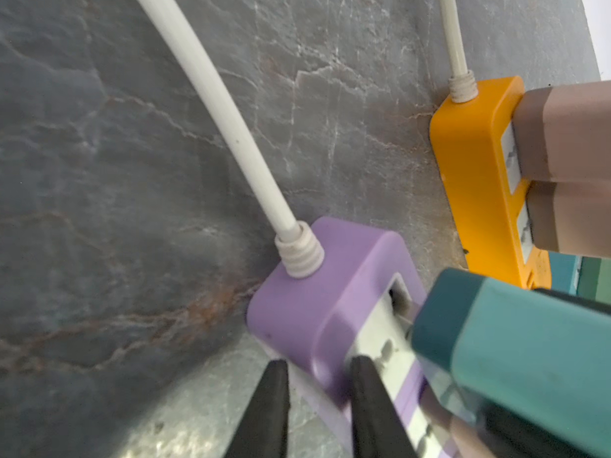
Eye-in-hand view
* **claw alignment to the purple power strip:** 0.0 cm to the left, 1.7 cm up.
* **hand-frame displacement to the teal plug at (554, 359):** 5.2 cm to the right, 2.6 cm up, 1.4 cm back.
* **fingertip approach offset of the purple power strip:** 0.6 cm.
